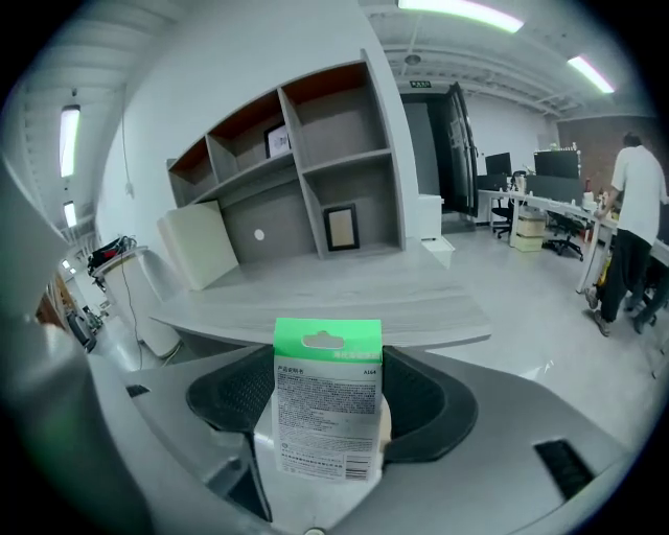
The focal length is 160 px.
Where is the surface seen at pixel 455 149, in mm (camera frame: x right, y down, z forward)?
(2272, -2193, 2096)

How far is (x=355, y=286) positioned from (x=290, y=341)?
252 millimetres

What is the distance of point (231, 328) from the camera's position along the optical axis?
0.927ft

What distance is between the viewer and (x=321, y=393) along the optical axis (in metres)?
0.078

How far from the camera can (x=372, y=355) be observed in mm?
79

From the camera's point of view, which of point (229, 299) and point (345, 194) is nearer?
point (229, 299)

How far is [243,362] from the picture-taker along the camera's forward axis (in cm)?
6.3

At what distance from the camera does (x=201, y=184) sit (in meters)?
0.576

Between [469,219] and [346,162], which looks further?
[469,219]

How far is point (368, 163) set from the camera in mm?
416

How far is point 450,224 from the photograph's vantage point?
2595mm

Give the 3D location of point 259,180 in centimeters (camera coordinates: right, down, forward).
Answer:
(-28.5, -34.0, 53.7)

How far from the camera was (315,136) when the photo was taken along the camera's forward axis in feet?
1.451

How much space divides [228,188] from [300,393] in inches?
27.24

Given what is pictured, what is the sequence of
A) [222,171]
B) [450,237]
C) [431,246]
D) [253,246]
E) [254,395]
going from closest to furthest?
[254,395] → [222,171] → [253,246] → [431,246] → [450,237]

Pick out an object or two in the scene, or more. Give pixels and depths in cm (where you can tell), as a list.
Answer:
- small packet [326,409]: 7.5 cm
- cream panel [200,243]: 52.1 cm
- person [638,241]

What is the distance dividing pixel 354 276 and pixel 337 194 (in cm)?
31.6

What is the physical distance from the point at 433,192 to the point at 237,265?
3.622m
